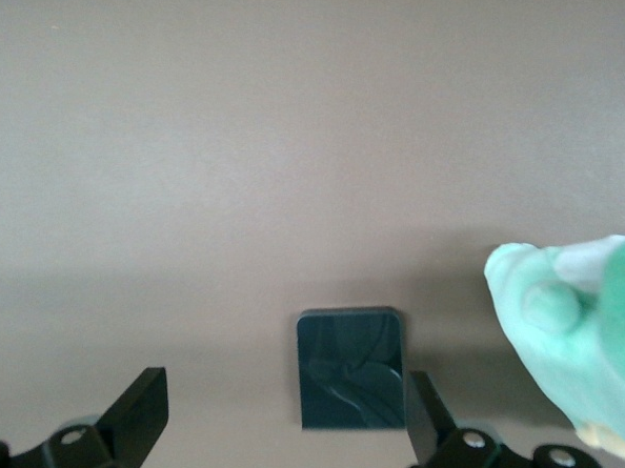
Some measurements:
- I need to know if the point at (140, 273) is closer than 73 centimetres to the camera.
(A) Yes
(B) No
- (A) Yes
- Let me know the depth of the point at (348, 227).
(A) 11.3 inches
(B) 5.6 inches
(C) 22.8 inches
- (A) 11.3 inches
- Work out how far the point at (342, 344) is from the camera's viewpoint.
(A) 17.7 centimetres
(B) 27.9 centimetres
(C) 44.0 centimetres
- (B) 27.9 centimetres
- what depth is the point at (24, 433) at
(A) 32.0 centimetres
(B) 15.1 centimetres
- (A) 32.0 centimetres
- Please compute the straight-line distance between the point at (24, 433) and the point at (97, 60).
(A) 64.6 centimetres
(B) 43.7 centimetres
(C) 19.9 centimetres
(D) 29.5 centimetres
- (D) 29.5 centimetres
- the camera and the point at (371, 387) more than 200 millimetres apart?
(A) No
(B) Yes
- (B) Yes
